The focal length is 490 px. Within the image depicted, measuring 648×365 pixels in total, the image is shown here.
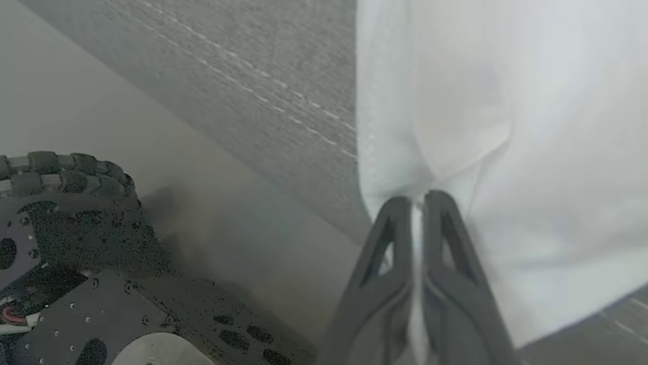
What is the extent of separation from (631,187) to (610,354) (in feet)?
0.145

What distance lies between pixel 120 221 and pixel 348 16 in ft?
1.315

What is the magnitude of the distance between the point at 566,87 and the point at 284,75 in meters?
0.076

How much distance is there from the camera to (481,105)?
98mm

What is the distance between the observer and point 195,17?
15.1cm

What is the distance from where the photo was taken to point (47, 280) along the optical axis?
38.5cm

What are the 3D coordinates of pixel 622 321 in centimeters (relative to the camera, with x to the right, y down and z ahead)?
(6.5, 3.1, 10.0)

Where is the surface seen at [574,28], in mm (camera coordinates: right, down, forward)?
(47, -29, 86)

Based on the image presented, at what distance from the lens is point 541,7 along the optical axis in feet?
0.290

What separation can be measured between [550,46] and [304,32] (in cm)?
6.4

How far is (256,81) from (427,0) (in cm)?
6.0

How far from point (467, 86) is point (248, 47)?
0.068m

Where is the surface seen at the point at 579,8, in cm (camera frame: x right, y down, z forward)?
(4.8, -3.3, 8.5)

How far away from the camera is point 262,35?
137 mm

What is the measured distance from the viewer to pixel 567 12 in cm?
8.6

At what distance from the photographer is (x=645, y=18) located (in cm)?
8.0

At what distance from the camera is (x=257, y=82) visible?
0.143 metres

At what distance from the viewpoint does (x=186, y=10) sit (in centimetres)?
15.3
